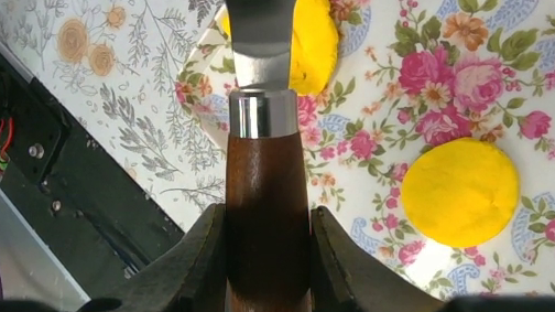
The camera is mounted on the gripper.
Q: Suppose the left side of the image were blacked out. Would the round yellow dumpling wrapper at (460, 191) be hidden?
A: no
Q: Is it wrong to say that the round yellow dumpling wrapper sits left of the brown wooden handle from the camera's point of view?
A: yes
